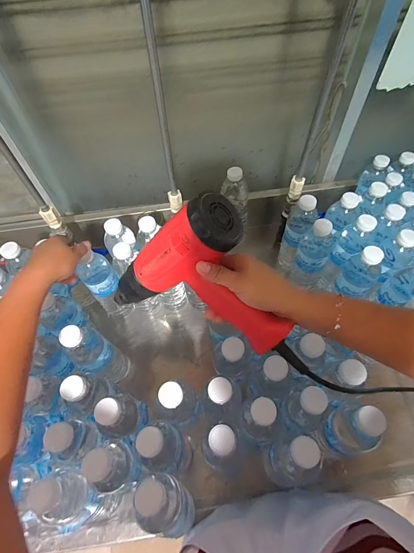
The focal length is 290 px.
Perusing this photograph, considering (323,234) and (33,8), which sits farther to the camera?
(33,8)

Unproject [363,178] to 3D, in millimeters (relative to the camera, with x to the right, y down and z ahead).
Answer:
(388, -243, 716)

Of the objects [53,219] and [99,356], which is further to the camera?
[53,219]

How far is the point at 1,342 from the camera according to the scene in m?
0.29

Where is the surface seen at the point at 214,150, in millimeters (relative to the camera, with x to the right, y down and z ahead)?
(19, -299, 688)

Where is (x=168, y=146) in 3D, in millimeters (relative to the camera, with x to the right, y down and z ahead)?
(-65, -217, 483)

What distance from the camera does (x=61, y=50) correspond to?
63.7cm

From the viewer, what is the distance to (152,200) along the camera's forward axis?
0.78 metres

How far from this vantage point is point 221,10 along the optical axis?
654 millimetres

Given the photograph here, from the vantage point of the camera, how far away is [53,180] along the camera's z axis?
0.69m

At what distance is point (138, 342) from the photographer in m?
0.67

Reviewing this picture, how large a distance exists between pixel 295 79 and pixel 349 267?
53.3cm

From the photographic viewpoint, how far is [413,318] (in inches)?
10.86

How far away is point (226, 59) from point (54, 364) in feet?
2.62

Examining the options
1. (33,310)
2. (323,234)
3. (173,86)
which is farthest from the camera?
(173,86)

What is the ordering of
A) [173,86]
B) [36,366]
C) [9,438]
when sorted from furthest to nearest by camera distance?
[173,86]
[36,366]
[9,438]

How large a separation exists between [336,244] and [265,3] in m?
0.57

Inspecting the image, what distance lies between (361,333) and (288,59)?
735mm

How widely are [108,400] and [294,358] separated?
239 mm

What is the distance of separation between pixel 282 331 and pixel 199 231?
0.475 feet

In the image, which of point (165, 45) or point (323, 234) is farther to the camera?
point (165, 45)

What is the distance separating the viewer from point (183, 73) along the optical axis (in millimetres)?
738

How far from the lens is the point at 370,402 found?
0.54 m
